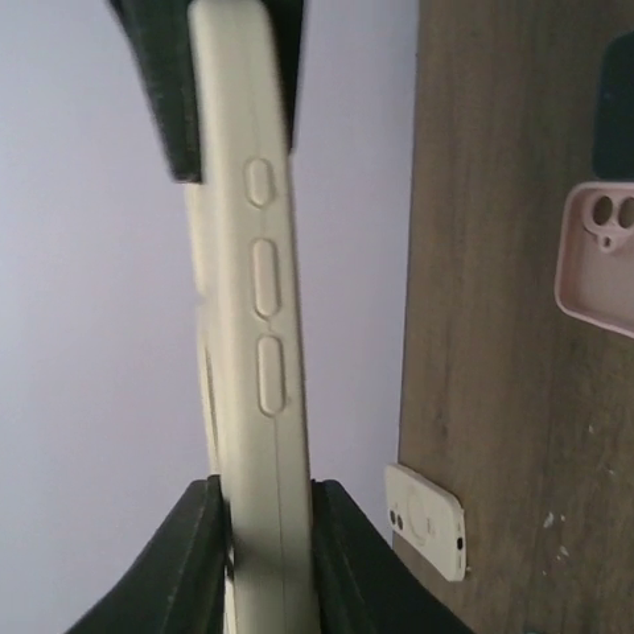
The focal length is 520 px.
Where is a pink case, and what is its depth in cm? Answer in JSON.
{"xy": [620, 267], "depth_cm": 27.1}
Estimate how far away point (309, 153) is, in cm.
53.3
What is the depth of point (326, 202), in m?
0.548
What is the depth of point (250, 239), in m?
0.074
